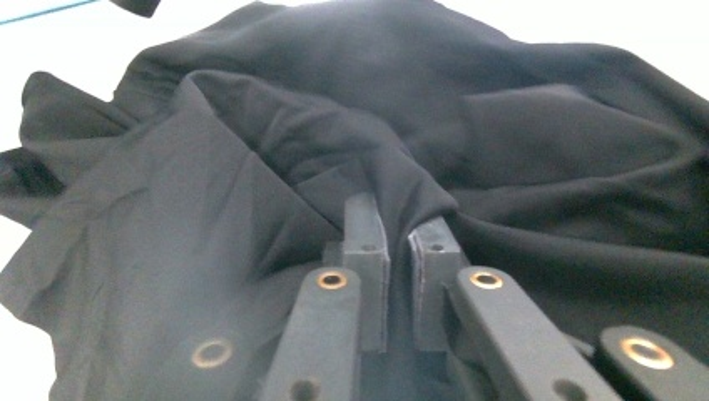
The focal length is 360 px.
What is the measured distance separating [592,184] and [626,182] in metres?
0.016

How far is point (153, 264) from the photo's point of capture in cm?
13.9

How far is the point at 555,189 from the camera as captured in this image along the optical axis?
16.7cm

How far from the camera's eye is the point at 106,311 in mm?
129

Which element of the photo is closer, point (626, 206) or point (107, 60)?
point (626, 206)

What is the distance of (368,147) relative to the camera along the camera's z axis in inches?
6.43

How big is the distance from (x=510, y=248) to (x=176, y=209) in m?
0.139

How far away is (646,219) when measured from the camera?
6.51 inches

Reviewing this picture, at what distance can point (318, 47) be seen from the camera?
0.189 meters

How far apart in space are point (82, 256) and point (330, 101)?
12.8cm

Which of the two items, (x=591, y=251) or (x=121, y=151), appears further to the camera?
(x=121, y=151)

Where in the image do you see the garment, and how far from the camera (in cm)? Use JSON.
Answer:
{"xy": [276, 142], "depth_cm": 17.0}

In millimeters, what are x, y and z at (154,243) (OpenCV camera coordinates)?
(-80, 17, 145)

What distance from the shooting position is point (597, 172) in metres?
0.172

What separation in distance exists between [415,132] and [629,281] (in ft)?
0.343

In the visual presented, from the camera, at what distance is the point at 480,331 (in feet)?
0.202

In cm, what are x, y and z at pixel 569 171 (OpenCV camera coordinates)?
(10.2, -1.4, 17.2)
